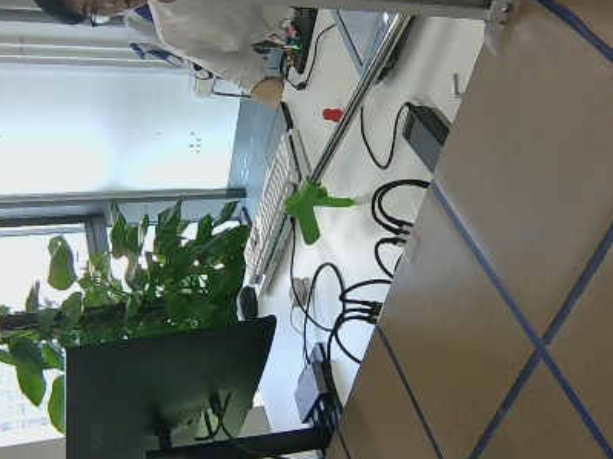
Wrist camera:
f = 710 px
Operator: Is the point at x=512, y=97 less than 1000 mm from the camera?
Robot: yep
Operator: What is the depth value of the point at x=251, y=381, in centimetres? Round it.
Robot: 124 cm
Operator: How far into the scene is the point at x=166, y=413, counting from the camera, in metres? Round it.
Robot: 1.21 m
